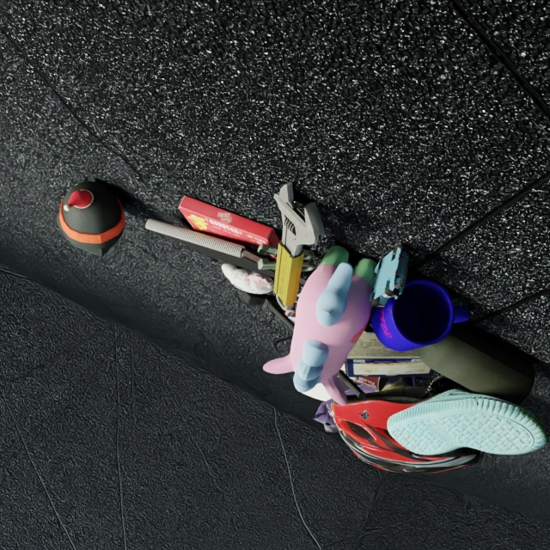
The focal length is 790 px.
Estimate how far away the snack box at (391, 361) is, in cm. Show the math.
Edge pixels: (343, 369), (429, 367)
Actual size ≈ 13.0 cm
Size in the image = √((429 − 343)² + (369 − 367)²) = 86 px
Distance from the camera = focal length × actual size ÷ size in the image = 790 × 13.0 ÷ 86 = 119.4 cm
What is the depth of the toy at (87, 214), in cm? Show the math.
Edge pixels: (93, 181), (93, 254)
Actual size ≈ 10.8 cm
Size in the image = 254 − 181 = 73 px
Distance from the camera = focal length × actual size ÷ size in the image = 790 × 10.8 ÷ 73 = 116.9 cm
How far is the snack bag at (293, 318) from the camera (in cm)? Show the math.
Edge pixels: (285, 321), (368, 321)
Actual size ≈ 14.1 cm
Size in the image = 368 − 285 = 83 px
Distance from the camera = focal length × actual size ÷ size in the image = 790 × 14.1 ÷ 83 = 134.2 cm
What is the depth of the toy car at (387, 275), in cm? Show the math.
Edge pixels: (391, 251), (383, 306)
Actual size ≈ 6.3 cm
Size in the image = √((391 − 383)² + (306 − 251)²) = 56 px
Distance from the camera = focal length × actual size ÷ size in the image = 790 × 6.3 ÷ 56 = 88.9 cm
